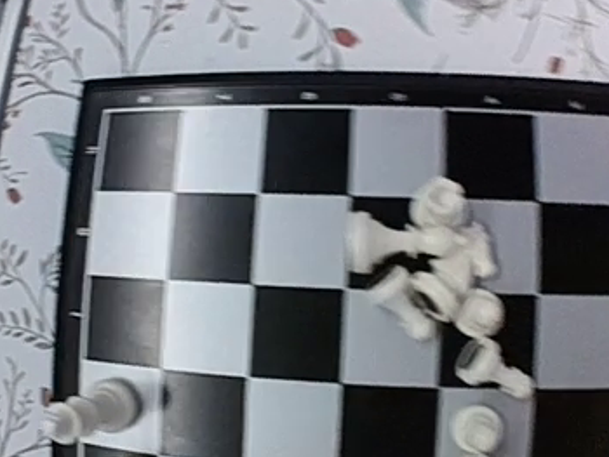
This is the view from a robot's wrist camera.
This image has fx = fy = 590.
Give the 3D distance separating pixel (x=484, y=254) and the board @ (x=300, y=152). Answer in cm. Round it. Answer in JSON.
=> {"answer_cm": 7}
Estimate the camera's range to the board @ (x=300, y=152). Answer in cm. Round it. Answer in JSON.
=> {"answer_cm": 20}
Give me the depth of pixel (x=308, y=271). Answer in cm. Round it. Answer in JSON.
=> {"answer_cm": 20}
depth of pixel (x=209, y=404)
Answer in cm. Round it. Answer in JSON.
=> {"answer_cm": 20}
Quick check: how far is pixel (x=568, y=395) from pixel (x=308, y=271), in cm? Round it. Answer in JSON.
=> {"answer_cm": 10}
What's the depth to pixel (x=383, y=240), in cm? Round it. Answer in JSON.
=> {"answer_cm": 18}
